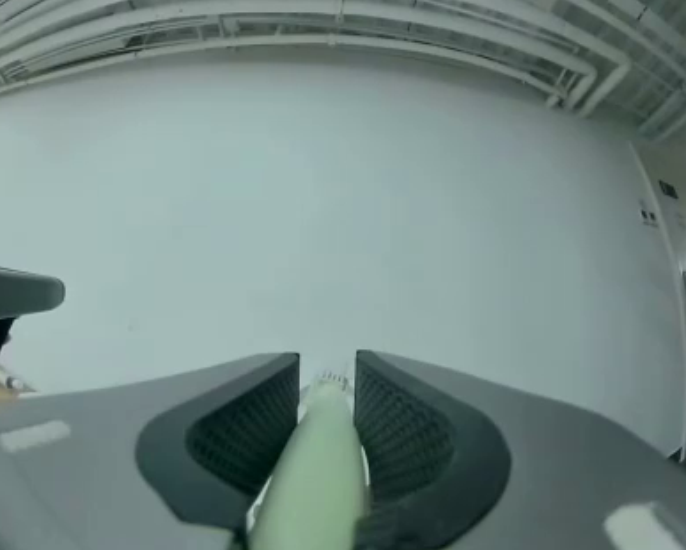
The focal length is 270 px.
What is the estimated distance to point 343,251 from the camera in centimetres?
91.8

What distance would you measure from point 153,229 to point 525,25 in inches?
79.59

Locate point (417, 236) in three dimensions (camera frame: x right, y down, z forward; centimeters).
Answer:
(27.4, -13.4, 95.4)

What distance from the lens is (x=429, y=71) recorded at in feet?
3.99

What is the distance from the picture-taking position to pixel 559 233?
3.348 ft

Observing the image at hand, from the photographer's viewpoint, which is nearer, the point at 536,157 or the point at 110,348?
the point at 110,348

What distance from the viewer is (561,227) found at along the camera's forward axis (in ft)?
3.38

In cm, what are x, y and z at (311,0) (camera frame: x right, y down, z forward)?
(-13.6, -124.5, 82.3)

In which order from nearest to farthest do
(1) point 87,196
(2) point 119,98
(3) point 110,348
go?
(3) point 110,348
(1) point 87,196
(2) point 119,98

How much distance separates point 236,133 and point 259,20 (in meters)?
0.72

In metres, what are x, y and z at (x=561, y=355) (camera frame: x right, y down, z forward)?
(0.836, 0.346, 0.888)

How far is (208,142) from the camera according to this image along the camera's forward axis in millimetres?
985

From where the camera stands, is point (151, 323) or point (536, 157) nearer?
point (151, 323)

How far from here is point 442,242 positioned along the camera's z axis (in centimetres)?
95.8

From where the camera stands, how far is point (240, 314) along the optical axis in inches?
32.86

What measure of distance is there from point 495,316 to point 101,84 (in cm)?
247.2

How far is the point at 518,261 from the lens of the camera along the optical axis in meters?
0.97

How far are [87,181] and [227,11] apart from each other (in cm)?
108.6

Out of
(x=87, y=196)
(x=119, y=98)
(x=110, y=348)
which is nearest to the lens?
(x=110, y=348)

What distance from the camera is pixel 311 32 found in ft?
3.38

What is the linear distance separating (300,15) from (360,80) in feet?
1.66

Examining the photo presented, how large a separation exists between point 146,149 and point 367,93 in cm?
111.6

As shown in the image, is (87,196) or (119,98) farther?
(119,98)
